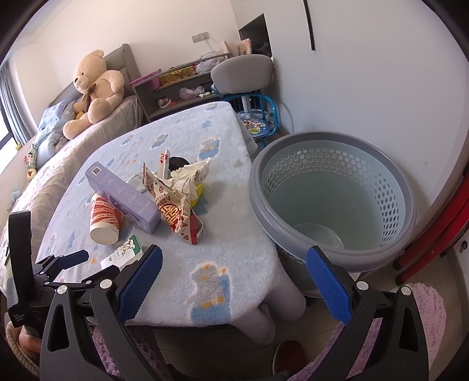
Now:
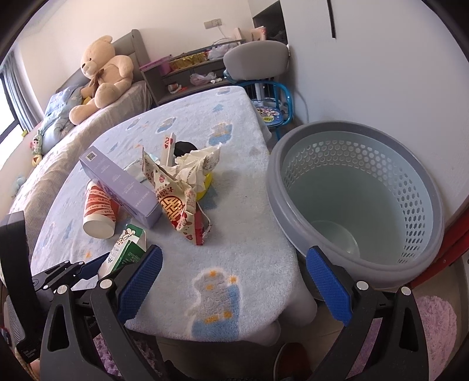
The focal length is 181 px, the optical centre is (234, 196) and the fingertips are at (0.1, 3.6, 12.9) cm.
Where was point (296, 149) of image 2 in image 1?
[276, 159]
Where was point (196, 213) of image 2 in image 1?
[190, 216]
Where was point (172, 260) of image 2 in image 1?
[171, 258]
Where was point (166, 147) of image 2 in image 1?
[162, 162]
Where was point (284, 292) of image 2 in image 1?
[266, 278]
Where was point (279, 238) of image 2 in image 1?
[261, 235]
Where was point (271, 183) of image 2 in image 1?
[252, 191]
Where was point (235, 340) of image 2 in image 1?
[228, 322]
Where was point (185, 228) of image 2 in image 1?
[182, 229]
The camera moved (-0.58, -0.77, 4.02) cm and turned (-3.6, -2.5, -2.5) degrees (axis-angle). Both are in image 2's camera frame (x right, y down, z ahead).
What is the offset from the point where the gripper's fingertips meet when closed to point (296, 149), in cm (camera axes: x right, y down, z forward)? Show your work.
In image 1: (276, 159)
Lens distortion: too large to triangulate
Depth ≈ 25.5 cm
Right of the camera ≈ 9.3 cm
Down from the camera ≈ -7.1 cm
From the fingertips = (right, down, depth) - fingertips = (9.3, -7.1, 25.5) - (0.1, 3.6, 12.9) = (9.2, -10.7, 12.6) cm
Is that point where the fingertips would close? no
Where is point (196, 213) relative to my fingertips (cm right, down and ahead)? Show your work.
In image 1: (190, 216)
Lens distortion: small
Without the rotation = (190, 216) rotated by (3.6, 2.5, 2.5) degrees = (198, 203)
Parallax in y = 203 - 213 = -10 px
Pixels from centre = 203 - 196 = 7 px
Depth = (focal length * move down - pixels from centre * move ahead) / parallax = (181 * (-0.77) - 7 * 4.02) / (-10) = (-139.37 - 28.14) / (-10) = -167.51 / (-10) = 16.8 cm
Right of the camera ≈ -3.7 cm
Down from the camera ≈ 1.6 cm
From the fingertips = (right, down, depth) - fingertips = (-3.7, 1.6, 16.8) - (0.1, 3.6, 12.9) = (-3.8, -2.0, 3.9) cm
Is that point where the fingertips would close? no
